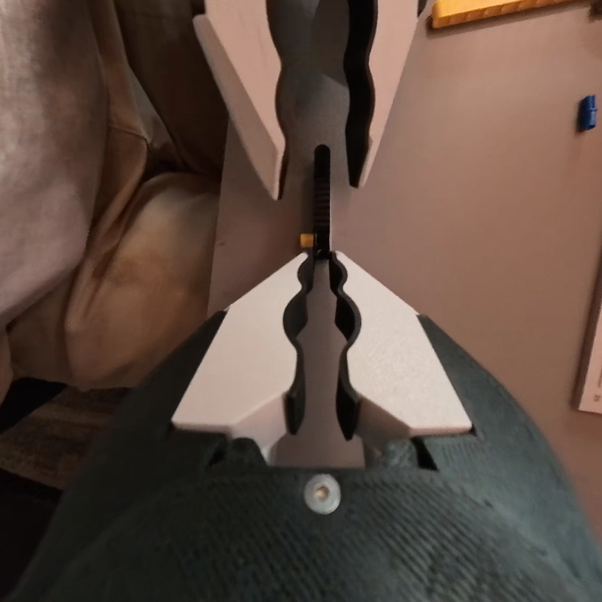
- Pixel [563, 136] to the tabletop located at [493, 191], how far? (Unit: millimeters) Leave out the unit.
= 42
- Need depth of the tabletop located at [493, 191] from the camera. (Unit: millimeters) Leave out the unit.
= 148
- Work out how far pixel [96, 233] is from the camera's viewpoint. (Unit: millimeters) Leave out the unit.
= 221
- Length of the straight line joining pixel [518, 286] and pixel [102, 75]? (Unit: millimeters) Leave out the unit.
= 278
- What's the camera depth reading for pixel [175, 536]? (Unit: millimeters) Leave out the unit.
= 49
